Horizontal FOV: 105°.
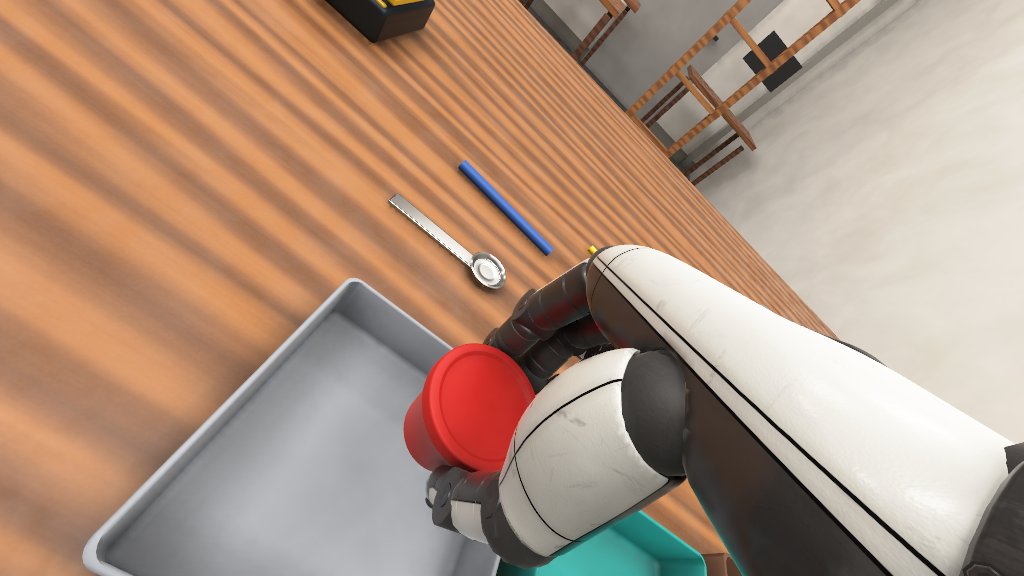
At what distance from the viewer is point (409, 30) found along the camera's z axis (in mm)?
657

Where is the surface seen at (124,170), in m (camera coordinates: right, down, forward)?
(-0.295, -0.090, 0.300)

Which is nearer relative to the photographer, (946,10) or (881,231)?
(881,231)

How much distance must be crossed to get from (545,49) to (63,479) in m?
1.225

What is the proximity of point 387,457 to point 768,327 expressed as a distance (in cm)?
29.6

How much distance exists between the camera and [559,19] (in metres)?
4.178

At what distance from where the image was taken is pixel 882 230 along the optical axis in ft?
7.190

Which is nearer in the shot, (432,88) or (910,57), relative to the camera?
(432,88)

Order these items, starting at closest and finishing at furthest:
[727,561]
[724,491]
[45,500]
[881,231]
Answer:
[724,491], [45,500], [727,561], [881,231]

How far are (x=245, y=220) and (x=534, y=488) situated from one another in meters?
0.346

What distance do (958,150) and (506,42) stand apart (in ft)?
8.962

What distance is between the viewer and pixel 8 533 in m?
0.190

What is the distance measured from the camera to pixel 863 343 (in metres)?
1.876

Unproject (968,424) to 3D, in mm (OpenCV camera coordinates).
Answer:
(77, 23, 66)

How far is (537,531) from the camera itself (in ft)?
0.378

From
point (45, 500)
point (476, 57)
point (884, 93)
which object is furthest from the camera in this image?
point (884, 93)

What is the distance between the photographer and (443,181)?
20.87 inches

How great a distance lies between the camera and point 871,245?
2.185m

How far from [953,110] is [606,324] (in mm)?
3567

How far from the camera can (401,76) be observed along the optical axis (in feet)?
1.949

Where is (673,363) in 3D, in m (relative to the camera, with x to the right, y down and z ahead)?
(0.041, 0.019, 0.100)

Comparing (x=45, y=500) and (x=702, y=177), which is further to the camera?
(x=702, y=177)

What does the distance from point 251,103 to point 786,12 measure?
16.078ft
